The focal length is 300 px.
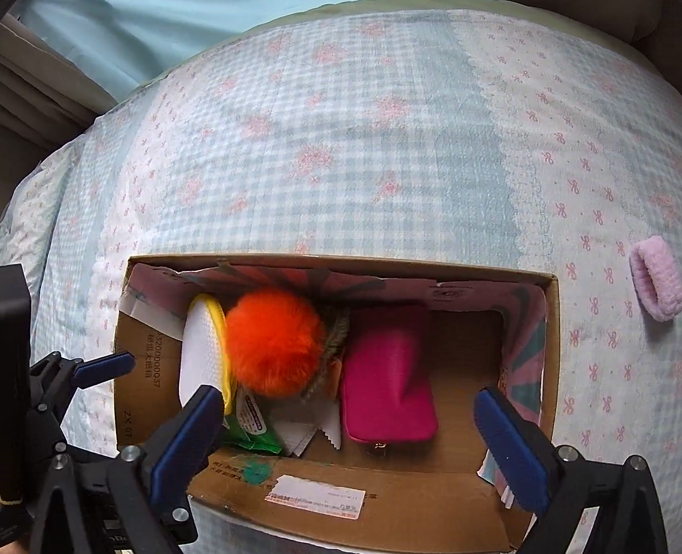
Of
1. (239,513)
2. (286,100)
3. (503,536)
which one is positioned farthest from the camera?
(286,100)

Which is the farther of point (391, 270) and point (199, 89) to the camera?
point (199, 89)

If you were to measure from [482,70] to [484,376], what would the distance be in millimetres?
359

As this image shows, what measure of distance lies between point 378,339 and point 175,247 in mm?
277

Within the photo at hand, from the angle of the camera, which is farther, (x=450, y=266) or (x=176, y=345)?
(x=176, y=345)

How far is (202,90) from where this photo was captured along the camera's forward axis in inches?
16.24

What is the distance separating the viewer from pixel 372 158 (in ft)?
0.937

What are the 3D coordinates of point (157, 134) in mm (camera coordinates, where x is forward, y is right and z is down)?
(418, -331, -268)

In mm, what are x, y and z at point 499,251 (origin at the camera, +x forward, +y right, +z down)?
(236, 139, -25)

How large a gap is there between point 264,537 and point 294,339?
239 millimetres

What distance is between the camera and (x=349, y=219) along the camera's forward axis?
0.906 ft

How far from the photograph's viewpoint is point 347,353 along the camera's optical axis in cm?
20.8

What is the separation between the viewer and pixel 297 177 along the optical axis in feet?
0.995

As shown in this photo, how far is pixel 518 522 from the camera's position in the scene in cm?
10.2

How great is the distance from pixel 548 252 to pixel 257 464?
315mm

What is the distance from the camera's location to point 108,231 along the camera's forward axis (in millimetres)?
393

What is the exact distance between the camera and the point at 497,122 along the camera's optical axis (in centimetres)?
26.0

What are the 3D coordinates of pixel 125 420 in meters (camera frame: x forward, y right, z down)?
(0.188, -0.193, 0.120)

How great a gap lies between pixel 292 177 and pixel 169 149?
260mm

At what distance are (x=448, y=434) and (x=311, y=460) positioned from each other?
0.398 feet

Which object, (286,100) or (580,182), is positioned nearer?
(580,182)

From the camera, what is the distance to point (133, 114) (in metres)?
0.482

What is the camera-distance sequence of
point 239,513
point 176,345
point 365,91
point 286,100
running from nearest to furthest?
point 239,513 → point 176,345 → point 365,91 → point 286,100
